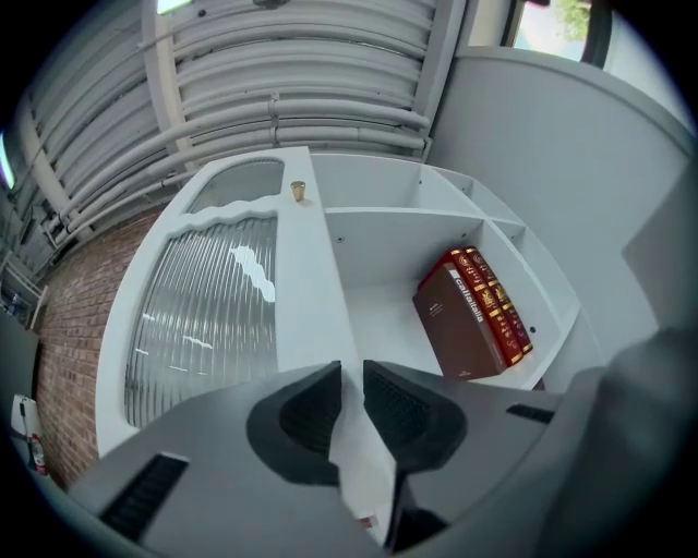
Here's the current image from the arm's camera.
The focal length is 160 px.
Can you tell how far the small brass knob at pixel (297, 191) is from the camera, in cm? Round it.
20

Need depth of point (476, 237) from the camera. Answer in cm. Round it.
36

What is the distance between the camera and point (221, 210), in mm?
191

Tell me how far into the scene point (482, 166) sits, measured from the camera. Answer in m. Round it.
0.73

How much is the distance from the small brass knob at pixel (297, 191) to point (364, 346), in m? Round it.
0.34

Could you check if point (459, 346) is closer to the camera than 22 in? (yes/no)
yes

